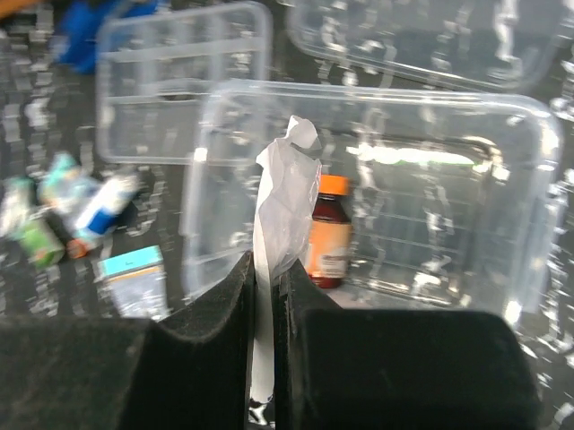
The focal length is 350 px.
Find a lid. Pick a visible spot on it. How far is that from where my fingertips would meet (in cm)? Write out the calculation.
Where the fingertips would meet: pixel (268, 258), depth ~ 14.9 cm
Lid: pixel (493, 45), depth ~ 28.7 cm
Ahead = object depth - fingertip depth = 28.7 - 14.9 = 13.8 cm
Right of the fingertips ~ 17.8 cm
Down from the fingertips ~ -16.0 cm
Straight-line distance = sqrt(ahead**2 + right**2 + down**2) = sqrt(13.8**2 + 17.8**2 + (-16.0)**2) = 27.6 cm
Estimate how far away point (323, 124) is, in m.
0.336
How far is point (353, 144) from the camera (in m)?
0.333
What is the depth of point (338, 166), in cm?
34.0
